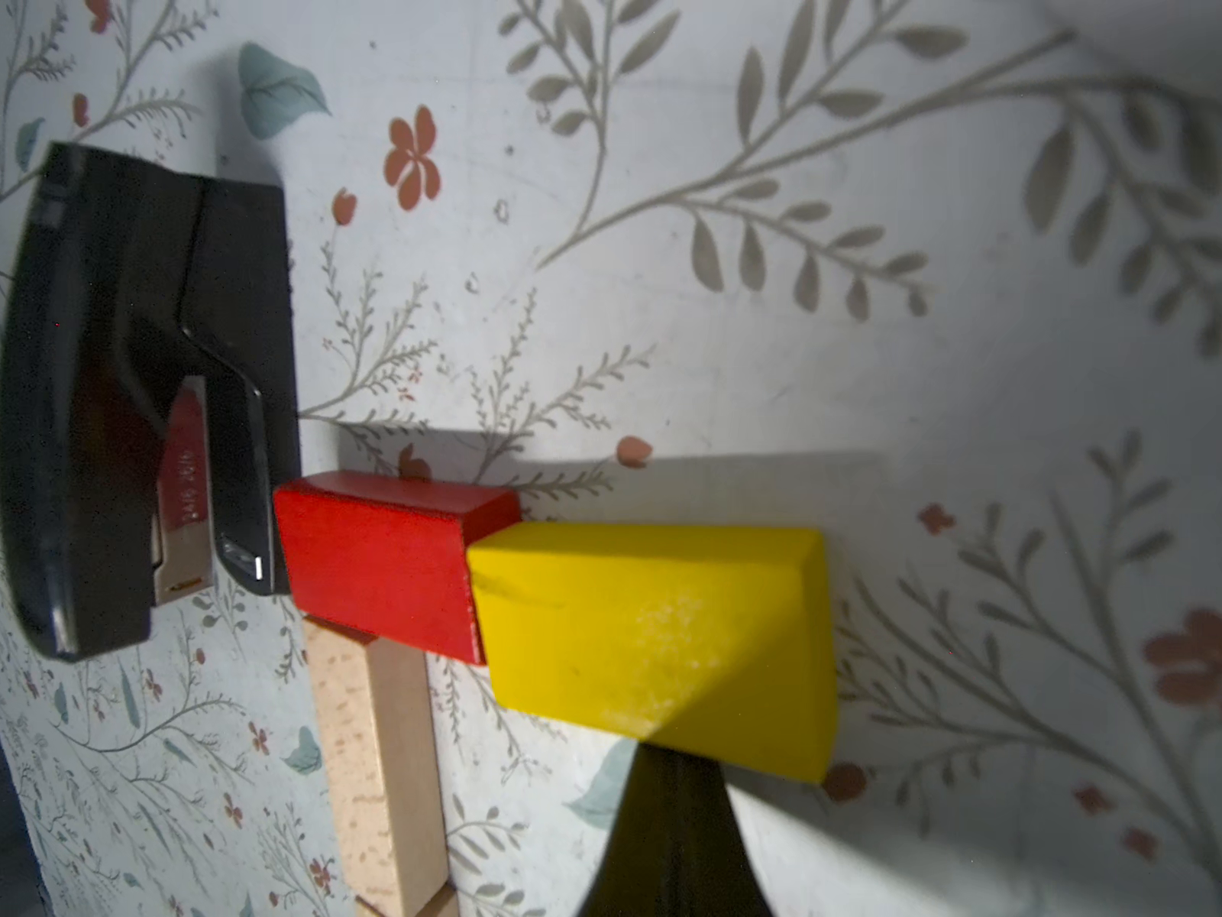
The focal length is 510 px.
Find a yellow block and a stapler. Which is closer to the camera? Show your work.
Yellow block: pixel (654, 632), depth ~ 7.5 cm
Stapler: pixel (150, 294), depth ~ 10.3 cm
Compare the depths: 7.5 < 10.3
Closer to the camera: yellow block
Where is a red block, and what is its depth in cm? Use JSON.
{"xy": [379, 536], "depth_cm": 10.2}
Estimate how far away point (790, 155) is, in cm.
7.1
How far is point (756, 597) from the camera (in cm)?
6.8
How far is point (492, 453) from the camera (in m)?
0.106
